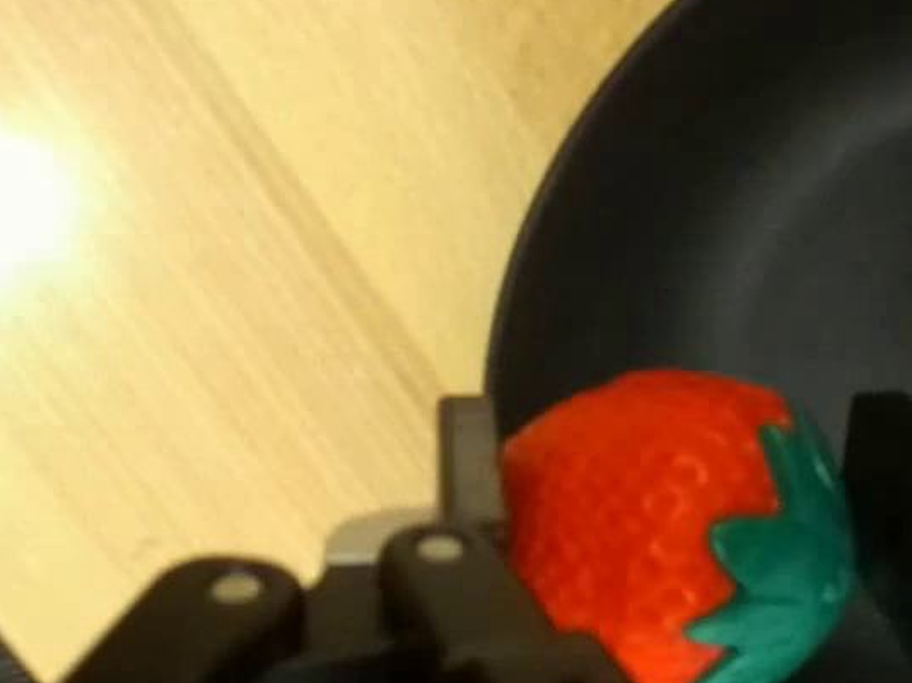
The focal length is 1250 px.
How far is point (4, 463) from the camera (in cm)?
26.4
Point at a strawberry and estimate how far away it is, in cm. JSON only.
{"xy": [675, 501], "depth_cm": 14.4}
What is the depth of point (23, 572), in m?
0.270
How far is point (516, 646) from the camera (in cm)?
9.7
